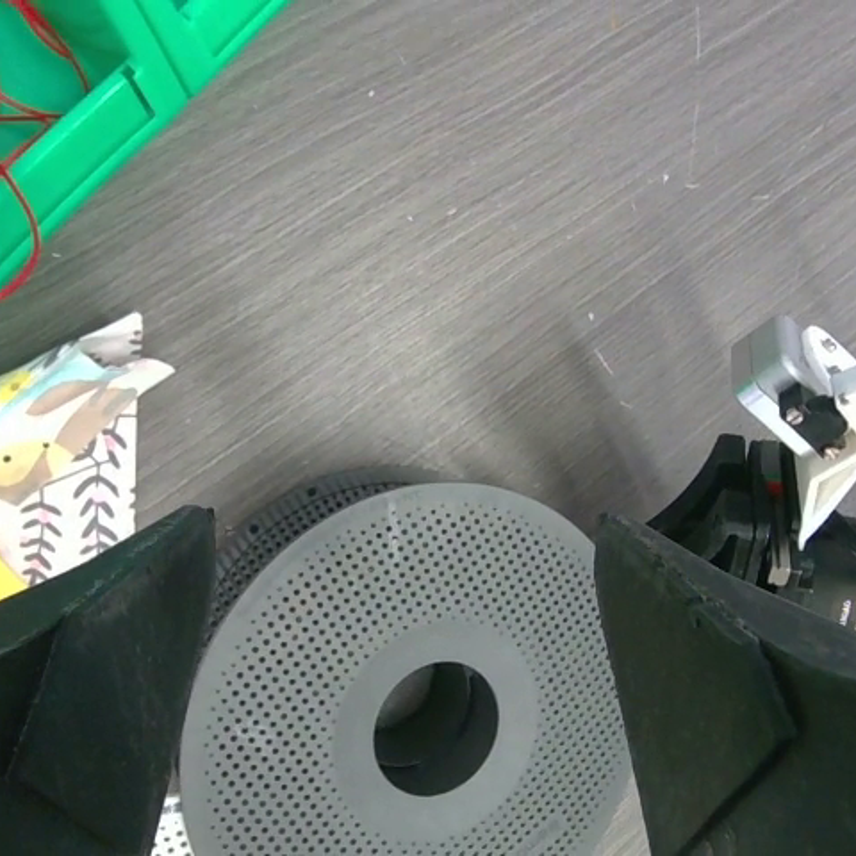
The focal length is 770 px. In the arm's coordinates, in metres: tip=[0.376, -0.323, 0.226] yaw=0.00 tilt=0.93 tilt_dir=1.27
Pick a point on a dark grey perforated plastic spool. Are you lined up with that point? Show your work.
Dark grey perforated plastic spool: pixel (439, 575)
Spot straight below the gripper: (241, 471)
Offset right in the picture ≈ 0.067 m
Offset up in the picture ≈ -0.038 m
Picture right, in the arm's axes = (cos(yaw), sin(yaw)) = (cos(0.00), sin(0.00)) = (1.000, 0.000)
Picture up, in the arm's axes = (-sin(yaw), cos(yaw)) = (0.000, 1.000)
Move = offset right × picture right + offset up × picture up = 0.067 × (1.000, 0.000) + (-0.038) × (0.000, 1.000) = (0.067, -0.038) m
New position = tip + move = (0.376, -0.323) + (0.067, -0.038) = (0.443, -0.361) m
Length of the move = √(0.067² + (-0.038)²) = 0.077 m
Lined up (within 0.02 m)? 0.077 ≥ 0.02, so no
